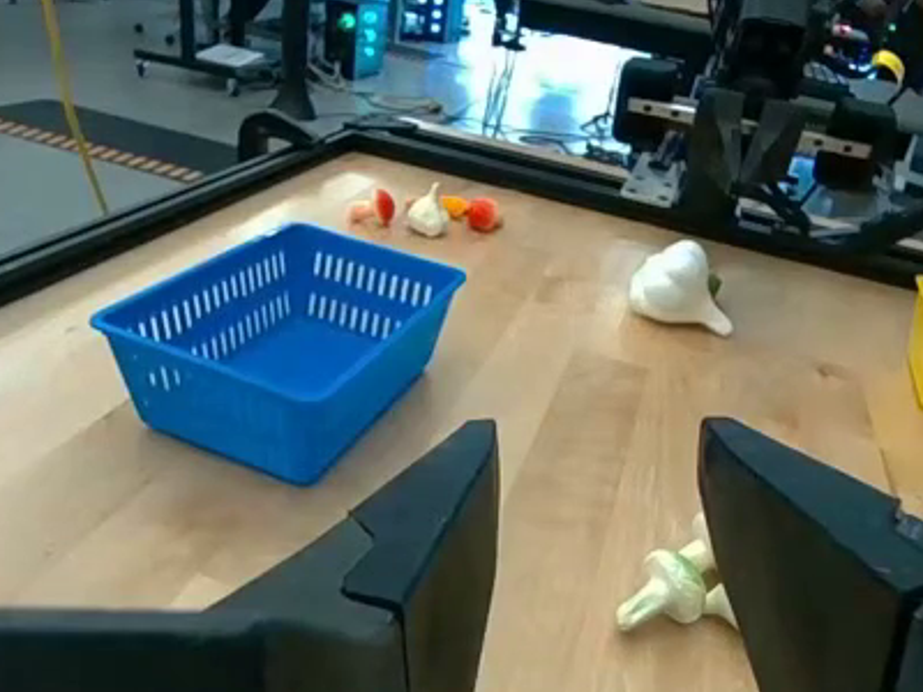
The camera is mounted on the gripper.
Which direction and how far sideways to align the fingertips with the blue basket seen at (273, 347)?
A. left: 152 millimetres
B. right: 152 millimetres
A
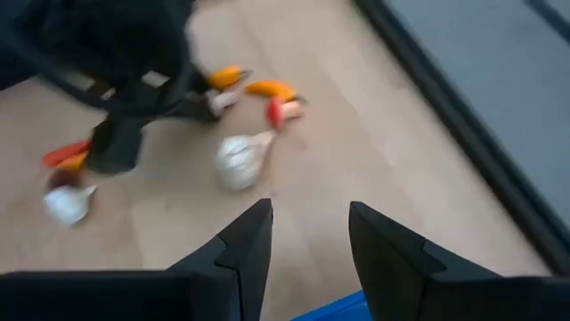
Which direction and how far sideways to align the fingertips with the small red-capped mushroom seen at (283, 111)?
left: 14 millimetres
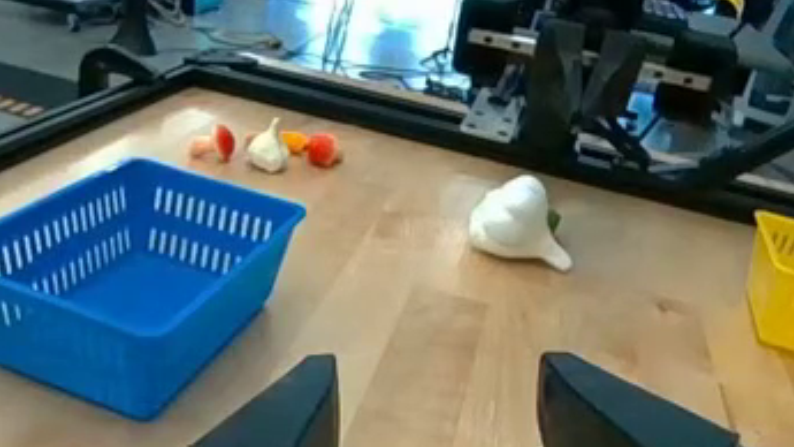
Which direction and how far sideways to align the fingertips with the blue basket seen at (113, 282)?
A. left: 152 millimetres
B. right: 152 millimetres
A
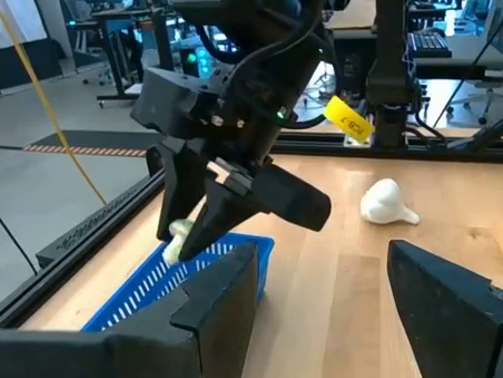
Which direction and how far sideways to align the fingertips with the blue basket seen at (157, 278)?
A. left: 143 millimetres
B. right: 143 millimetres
A
